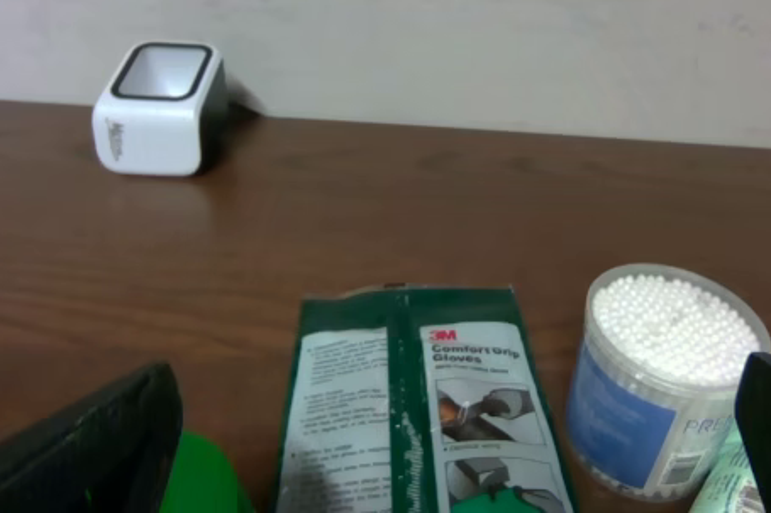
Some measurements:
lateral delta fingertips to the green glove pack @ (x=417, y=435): Just about 1.6 cm to the left.
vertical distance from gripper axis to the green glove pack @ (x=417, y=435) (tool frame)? Roughly 13.5 cm down.
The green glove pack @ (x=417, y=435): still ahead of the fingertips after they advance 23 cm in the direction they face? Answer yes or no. No.
